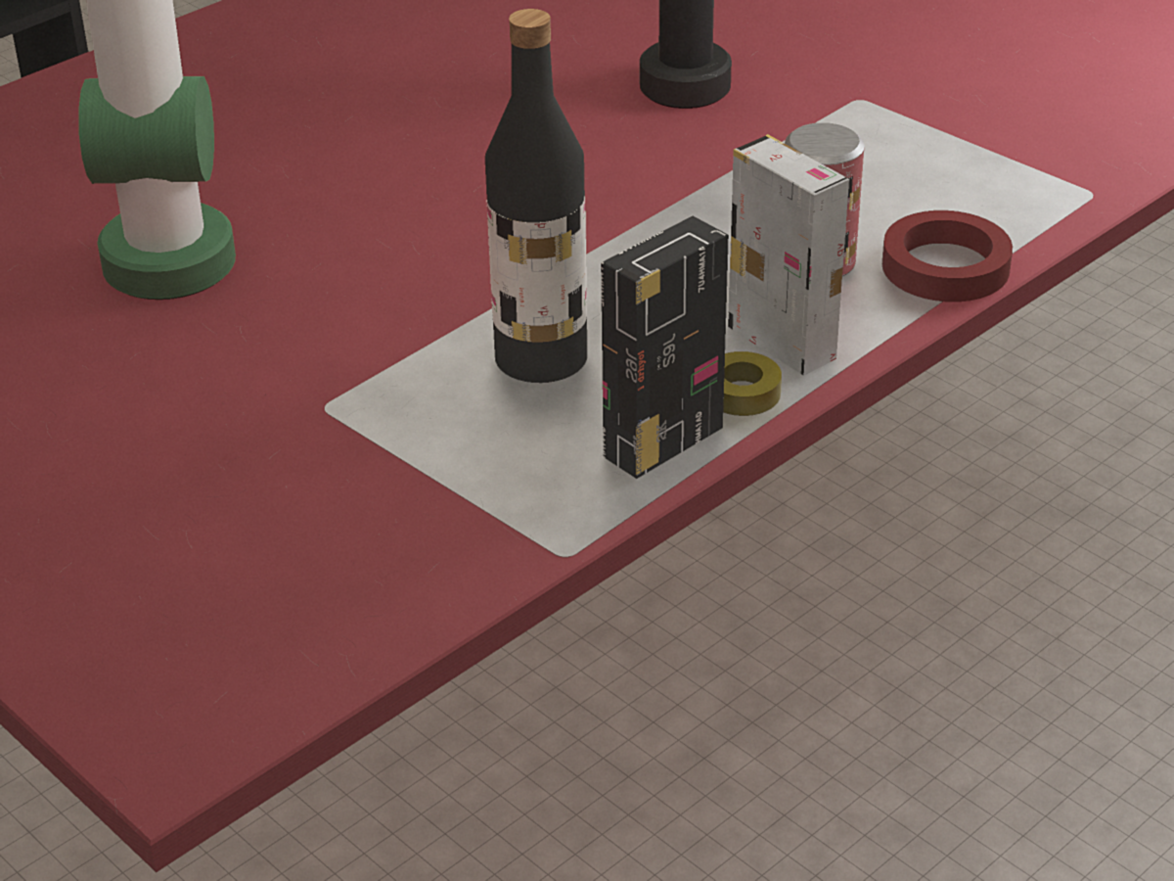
Tell me by how much point (218, 133) is farther from the camera than point (162, 22). In centimetres, please. Leave out the unit.
34
What's the distance to point (958, 305) from the camera position? In centimetres, please. Leave out the unit.
177
camera to the box at (787, 253) distance pls
In centimetres, please. Leave out the unit.
164
